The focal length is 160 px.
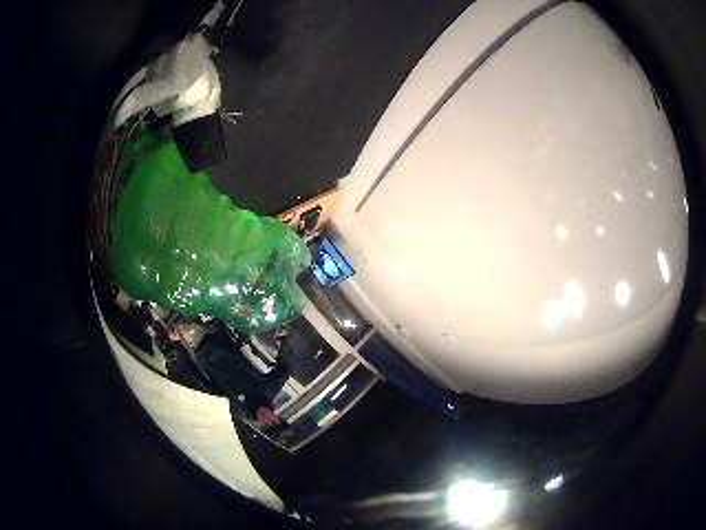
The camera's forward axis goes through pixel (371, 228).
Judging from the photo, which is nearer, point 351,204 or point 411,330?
point 351,204

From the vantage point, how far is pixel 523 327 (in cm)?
57.5

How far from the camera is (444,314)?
0.921m

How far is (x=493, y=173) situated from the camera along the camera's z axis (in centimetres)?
42.4

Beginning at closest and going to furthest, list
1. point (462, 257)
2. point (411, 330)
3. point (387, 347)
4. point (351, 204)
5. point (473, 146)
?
point (473, 146) < point (462, 257) < point (351, 204) < point (411, 330) < point (387, 347)

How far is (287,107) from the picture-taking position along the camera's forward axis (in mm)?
297

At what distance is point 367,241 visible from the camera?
3.469 feet

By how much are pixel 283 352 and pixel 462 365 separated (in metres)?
2.340

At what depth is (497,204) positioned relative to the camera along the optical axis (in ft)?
1.498

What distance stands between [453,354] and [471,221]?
1272 mm

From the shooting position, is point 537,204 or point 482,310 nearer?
point 537,204

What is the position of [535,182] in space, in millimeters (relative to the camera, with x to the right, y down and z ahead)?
(395, -112, 349)

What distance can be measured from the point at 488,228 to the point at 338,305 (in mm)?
2637

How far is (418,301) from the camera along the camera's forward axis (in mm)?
1034

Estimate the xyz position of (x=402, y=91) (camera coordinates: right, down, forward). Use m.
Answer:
(0.050, -0.439, 0.466)

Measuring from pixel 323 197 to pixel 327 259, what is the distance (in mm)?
753

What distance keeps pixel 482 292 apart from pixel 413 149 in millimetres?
663

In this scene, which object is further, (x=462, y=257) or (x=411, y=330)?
(x=411, y=330)

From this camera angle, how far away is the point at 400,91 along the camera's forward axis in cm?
47.1

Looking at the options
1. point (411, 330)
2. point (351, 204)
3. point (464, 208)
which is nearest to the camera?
point (464, 208)

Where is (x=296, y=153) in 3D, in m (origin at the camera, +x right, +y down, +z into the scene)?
(-0.273, -0.213, 0.445)

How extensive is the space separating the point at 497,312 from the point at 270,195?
1065mm

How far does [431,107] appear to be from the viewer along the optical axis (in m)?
0.440
